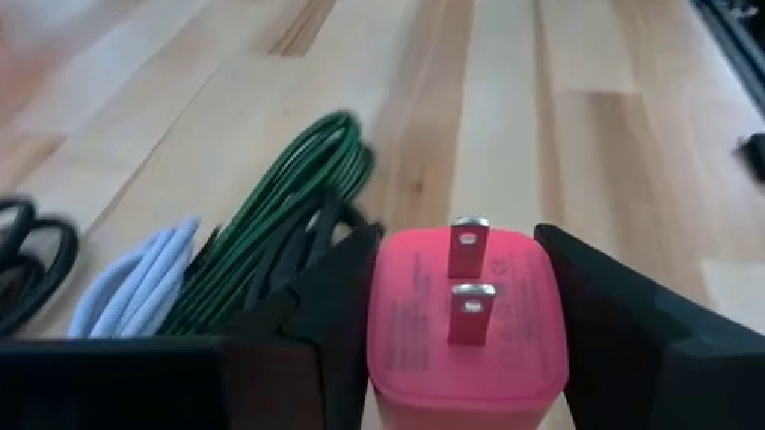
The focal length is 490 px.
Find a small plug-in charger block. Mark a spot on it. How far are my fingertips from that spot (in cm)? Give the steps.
Where the fingertips would meet: at (462, 251), depth ≈ 11.0 cm
Small plug-in charger block: at (465, 325), depth ≈ 7.8 cm
Forward = object depth − fingertip depth = 7.8 − 11.0 = -3.2 cm
Right of the fingertips ≈ -0.2 cm
Down from the fingertips ≈ 0.6 cm
Distance = √(forward² + right² + down²) = √((-3.2)² + (-0.2)² + 0.6²) = 3.3 cm
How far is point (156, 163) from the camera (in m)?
0.210
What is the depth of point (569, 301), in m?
0.087
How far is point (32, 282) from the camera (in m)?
0.156
